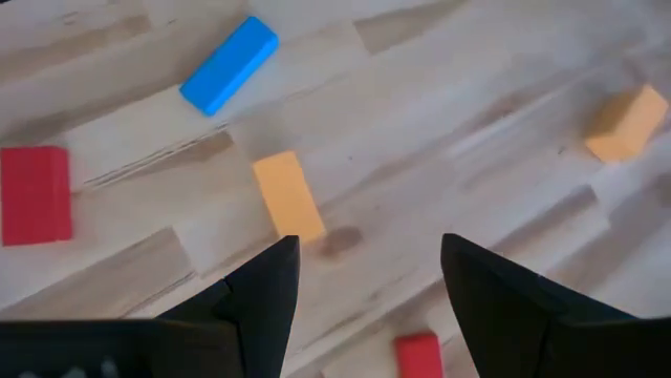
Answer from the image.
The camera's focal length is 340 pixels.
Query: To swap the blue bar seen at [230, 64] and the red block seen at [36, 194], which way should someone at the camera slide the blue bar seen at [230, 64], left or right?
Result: Left
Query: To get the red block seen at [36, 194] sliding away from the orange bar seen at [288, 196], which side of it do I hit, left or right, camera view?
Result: Right
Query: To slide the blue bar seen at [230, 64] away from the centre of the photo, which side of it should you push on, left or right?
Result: Right
